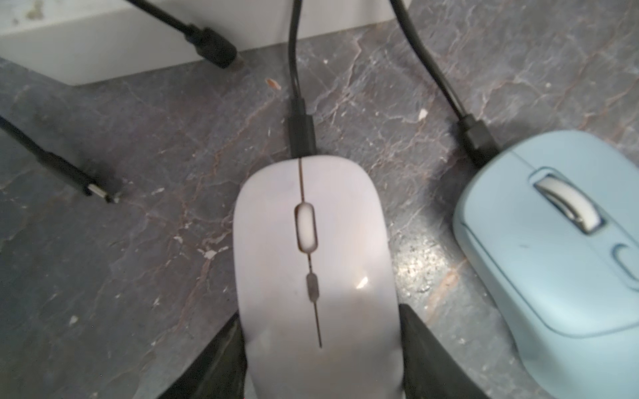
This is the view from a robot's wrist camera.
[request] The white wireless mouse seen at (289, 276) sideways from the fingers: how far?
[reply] Close to 1.1 centimeters left.
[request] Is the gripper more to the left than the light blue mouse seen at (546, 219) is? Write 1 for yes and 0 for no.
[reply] 1
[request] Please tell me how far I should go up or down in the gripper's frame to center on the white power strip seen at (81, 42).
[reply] It's 9.7 centimeters up.
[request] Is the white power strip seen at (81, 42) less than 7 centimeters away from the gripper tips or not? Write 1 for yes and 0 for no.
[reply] 0
